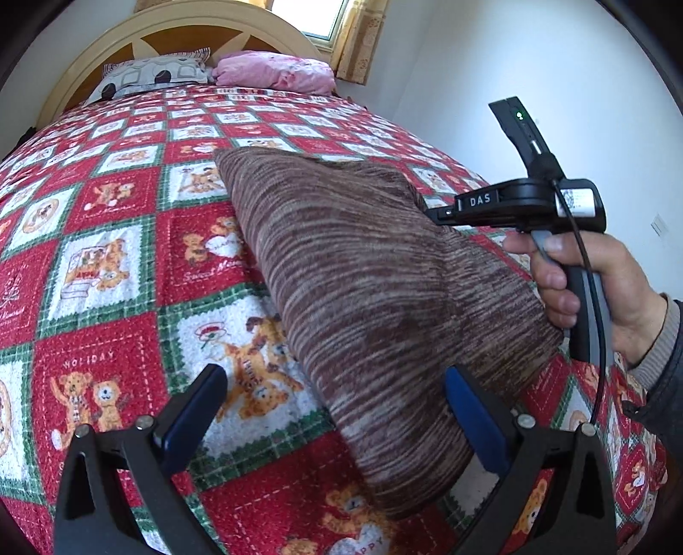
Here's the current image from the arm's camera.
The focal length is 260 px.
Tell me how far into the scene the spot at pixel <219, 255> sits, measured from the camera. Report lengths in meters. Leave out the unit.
0.161
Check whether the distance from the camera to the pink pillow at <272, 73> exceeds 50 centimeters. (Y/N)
Y.
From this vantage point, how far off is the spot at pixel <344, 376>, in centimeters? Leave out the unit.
9.6
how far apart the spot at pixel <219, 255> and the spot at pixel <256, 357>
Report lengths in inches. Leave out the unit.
3.0
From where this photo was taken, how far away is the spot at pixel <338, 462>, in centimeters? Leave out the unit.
9.9
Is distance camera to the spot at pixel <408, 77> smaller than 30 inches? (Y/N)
N.
